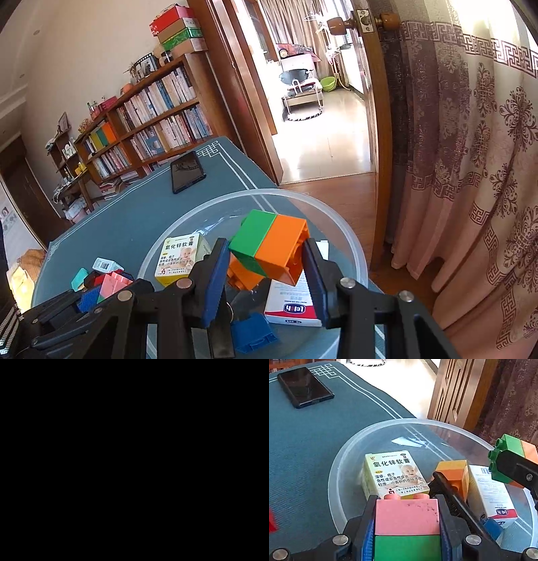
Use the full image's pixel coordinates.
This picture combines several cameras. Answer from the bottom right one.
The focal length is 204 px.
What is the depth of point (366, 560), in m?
0.077
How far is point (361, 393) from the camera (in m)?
0.373
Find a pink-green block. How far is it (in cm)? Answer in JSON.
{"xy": [407, 538], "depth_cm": 9.1}
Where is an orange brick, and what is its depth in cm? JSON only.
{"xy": [452, 471], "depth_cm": 19.8}
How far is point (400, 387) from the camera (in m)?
2.370
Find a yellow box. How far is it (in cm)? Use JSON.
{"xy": [391, 473], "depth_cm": 17.3}
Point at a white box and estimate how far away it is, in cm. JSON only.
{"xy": [494, 500], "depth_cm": 19.9}
